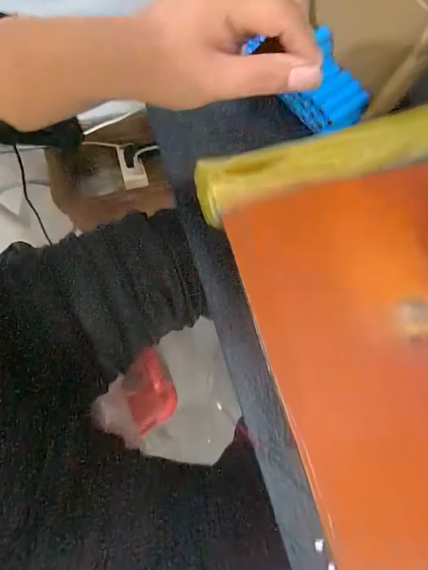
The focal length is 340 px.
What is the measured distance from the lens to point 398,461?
0.233 metres

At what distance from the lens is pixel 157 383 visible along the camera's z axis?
0.861m

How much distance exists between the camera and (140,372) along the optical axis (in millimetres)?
843

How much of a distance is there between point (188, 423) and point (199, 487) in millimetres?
495

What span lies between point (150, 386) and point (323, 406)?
2.135 feet

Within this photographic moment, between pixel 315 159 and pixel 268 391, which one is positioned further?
pixel 268 391

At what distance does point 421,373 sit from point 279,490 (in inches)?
6.32

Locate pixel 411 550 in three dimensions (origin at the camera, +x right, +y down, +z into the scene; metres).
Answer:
(0.101, 0.133, 0.211)

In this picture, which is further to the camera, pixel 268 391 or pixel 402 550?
pixel 268 391

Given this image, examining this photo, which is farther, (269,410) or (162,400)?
(162,400)

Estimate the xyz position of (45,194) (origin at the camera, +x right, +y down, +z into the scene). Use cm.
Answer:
(-53.5, -29.3, 103.0)

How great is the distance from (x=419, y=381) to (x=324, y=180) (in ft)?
0.466

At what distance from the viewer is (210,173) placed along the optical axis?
9.30 inches

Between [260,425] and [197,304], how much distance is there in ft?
0.614

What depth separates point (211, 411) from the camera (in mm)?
988

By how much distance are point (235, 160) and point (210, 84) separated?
64mm

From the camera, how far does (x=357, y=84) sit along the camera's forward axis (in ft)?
1.073

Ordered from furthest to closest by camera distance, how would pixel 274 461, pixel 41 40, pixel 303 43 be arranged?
pixel 274 461 > pixel 41 40 > pixel 303 43

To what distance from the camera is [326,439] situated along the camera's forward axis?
0.804ft

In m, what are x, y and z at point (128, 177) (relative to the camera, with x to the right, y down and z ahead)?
(-0.202, -0.256, 0.768)

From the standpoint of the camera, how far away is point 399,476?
0.752ft

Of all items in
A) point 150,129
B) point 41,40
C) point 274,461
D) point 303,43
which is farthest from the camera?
point 150,129

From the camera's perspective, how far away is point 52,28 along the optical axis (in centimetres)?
20.3
